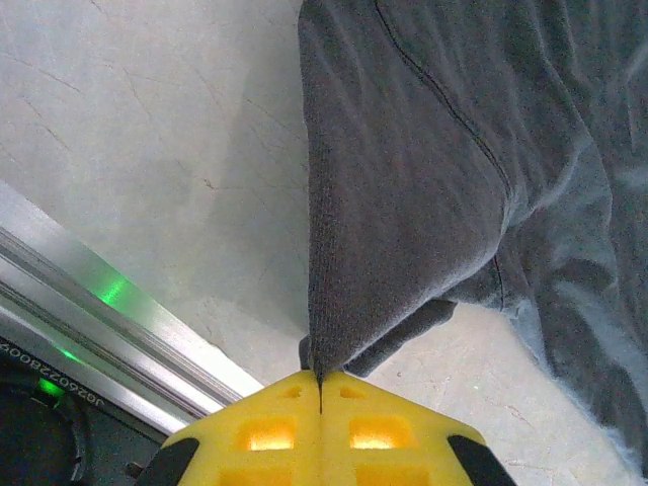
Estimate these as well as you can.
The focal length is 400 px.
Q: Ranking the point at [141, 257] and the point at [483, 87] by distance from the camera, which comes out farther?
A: point at [483, 87]
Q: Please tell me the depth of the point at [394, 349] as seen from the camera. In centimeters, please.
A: 21.7
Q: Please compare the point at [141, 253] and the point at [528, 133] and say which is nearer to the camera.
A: point at [141, 253]
